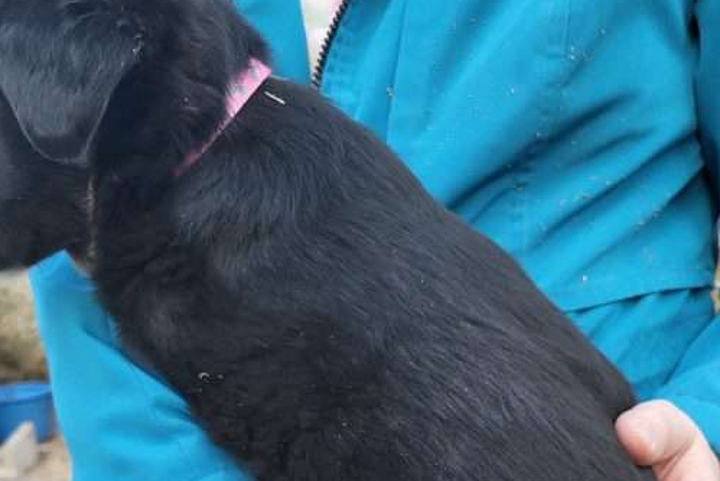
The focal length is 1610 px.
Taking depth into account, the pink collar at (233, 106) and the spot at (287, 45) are 0.120 m apart.
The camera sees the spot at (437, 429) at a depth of 0.667 m.
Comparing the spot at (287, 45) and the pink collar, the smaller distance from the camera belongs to the pink collar.
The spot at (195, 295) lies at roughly 0.690 m from the camera.
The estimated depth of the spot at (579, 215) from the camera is 0.792 m.
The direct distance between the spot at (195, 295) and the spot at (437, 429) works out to 0.120 m.
